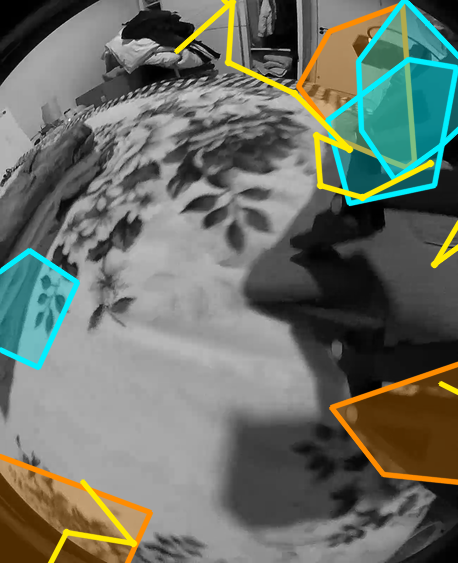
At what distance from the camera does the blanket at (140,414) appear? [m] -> 0.099m
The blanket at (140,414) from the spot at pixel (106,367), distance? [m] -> 0.038m
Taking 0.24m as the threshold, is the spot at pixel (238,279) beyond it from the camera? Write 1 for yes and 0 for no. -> 0
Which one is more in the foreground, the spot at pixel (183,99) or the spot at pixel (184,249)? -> The spot at pixel (184,249)
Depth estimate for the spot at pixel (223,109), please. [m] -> 0.244m
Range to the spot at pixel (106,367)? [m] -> 0.110m
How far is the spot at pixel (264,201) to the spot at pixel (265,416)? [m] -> 0.151m
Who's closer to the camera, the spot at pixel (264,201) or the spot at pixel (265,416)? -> The spot at pixel (265,416)
